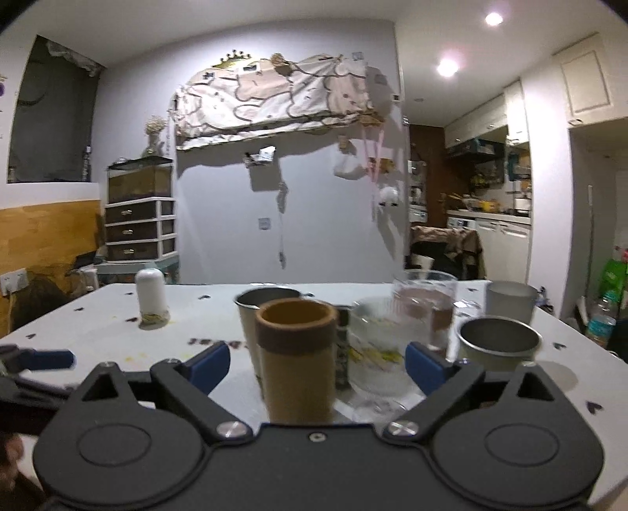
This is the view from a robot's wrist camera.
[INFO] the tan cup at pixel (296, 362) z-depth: 0.2 m
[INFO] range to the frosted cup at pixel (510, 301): 0.3 m
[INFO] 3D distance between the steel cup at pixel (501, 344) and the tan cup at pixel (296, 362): 0.2 m
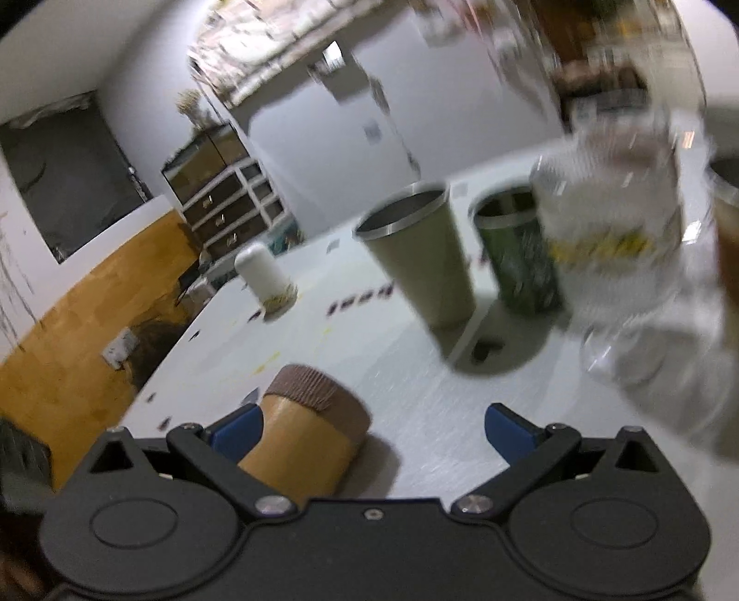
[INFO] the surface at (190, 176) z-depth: 1.2 m
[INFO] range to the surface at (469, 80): 0.9 m
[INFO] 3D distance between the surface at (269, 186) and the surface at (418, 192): 1.2 m
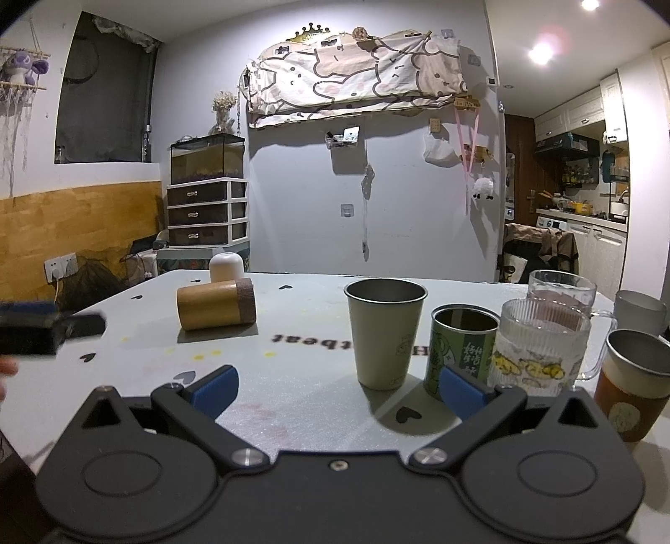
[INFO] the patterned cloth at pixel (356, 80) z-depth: 1.1 m
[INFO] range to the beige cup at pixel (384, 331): 0.3 m
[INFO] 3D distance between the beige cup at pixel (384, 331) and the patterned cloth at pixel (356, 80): 1.2 m
